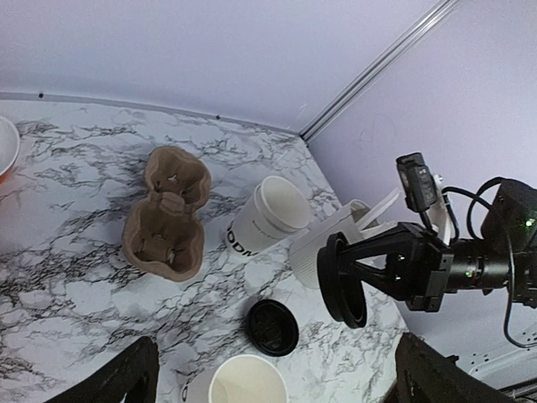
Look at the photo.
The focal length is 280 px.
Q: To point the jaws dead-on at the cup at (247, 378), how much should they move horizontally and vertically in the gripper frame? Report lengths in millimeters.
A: left 30mm / down 192mm
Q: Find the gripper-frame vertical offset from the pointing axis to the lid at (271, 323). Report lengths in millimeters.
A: down 245mm
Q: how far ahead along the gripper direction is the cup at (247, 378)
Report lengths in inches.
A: 4.1in
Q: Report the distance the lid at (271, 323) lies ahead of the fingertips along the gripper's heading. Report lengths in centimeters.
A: 23.5cm
